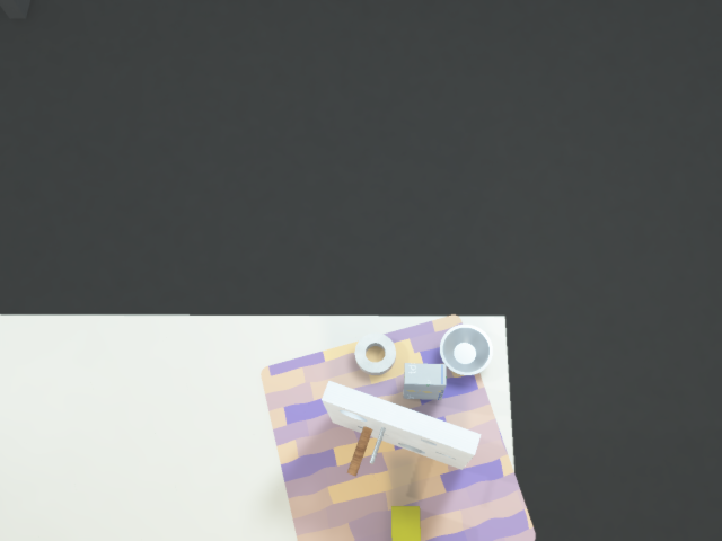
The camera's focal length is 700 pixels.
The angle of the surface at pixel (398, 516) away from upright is 90°.
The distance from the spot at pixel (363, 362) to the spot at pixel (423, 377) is 5.1 inches.
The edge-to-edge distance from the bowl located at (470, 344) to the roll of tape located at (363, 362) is 2.7 inches.
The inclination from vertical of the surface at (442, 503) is 90°.
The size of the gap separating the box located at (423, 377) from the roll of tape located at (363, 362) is 1.0 inches.
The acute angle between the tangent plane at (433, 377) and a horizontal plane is 0°.
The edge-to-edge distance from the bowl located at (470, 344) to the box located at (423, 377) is 0.7 inches.
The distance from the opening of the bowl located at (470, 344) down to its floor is 0.9 inches.
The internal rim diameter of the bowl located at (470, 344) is 2.9 inches.
